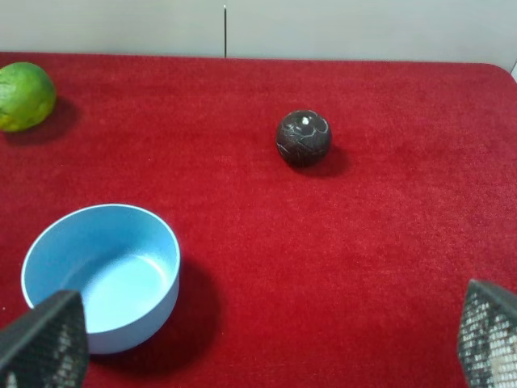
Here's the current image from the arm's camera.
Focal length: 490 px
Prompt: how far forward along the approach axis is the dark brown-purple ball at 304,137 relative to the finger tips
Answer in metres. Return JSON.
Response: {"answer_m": 0.379}

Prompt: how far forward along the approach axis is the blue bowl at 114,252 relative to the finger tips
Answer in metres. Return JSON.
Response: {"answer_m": 0.287}

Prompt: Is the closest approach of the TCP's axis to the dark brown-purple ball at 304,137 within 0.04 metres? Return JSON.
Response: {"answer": false}

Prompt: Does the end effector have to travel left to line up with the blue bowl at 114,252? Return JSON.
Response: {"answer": true}

